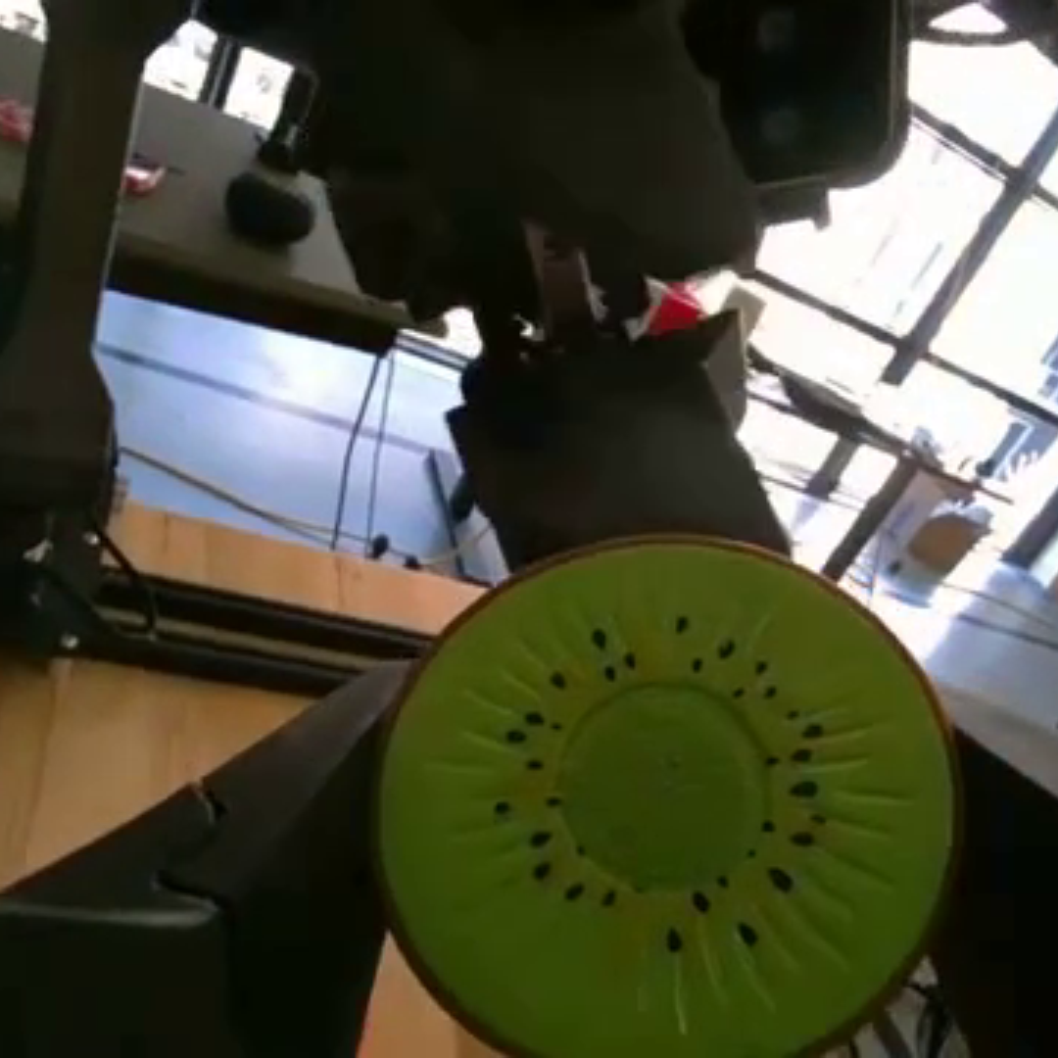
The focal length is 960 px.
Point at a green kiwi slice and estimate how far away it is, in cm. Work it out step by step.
Location: (665, 824)
Endpoints: (380, 797), (956, 797)
Apparent size = 956 - 380 = 576 px
Real size ≈ 4.7 cm
Depth = focal length × real size / apparent size = 960 × 4.7 / 576 = 7.8 cm
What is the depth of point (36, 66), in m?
1.031
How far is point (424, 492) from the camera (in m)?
2.916
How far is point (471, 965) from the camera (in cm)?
7.5
